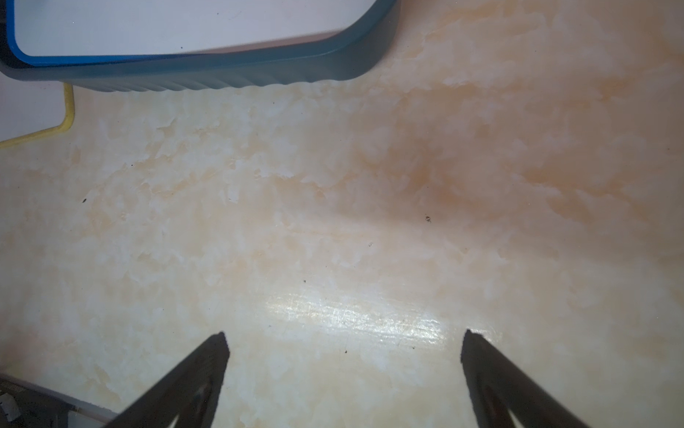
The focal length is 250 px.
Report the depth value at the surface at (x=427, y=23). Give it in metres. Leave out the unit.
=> 0.18
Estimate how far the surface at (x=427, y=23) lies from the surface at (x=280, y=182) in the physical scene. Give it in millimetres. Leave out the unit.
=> 163
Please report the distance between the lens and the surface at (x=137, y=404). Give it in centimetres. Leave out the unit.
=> 6
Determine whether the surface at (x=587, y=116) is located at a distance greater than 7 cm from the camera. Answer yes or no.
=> yes
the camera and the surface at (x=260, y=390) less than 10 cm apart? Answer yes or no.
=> no
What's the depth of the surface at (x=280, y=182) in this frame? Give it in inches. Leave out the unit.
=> 9
